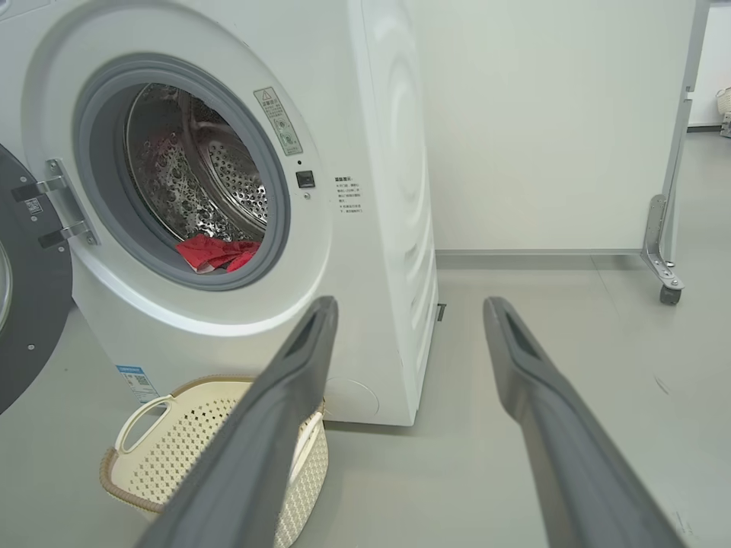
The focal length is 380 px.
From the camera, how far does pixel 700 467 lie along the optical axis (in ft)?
1.72

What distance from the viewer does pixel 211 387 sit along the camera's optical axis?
2.267 feet

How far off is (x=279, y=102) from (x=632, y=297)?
100.3cm

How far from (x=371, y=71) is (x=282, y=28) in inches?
4.08

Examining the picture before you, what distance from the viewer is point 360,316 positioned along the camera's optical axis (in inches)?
22.62

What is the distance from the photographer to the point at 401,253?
586mm

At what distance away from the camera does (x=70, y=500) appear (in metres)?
0.66

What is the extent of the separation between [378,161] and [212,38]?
0.757ft

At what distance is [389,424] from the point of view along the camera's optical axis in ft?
2.24

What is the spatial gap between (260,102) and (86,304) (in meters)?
0.51

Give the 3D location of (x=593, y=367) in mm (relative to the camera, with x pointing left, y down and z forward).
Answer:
(-494, 200, 763)

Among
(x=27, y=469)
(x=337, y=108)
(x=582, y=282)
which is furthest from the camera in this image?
(x=582, y=282)

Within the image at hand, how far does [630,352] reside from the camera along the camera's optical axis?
78.2 centimetres

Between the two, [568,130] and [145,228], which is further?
[568,130]

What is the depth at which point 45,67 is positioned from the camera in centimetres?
52.8

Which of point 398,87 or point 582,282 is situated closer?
point 398,87

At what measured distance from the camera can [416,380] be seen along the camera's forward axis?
2.319 ft

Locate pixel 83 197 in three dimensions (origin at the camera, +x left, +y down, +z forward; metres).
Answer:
(0.439, -0.119, 0.620)

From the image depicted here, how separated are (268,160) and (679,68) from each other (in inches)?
37.40

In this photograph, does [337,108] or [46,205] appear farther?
[46,205]

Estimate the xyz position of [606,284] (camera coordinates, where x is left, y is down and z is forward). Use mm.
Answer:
(-706, 27, 1047)

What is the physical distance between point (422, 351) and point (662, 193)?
31.24 inches

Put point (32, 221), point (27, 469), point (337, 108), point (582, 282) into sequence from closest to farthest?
point (337, 108) → point (32, 221) → point (27, 469) → point (582, 282)
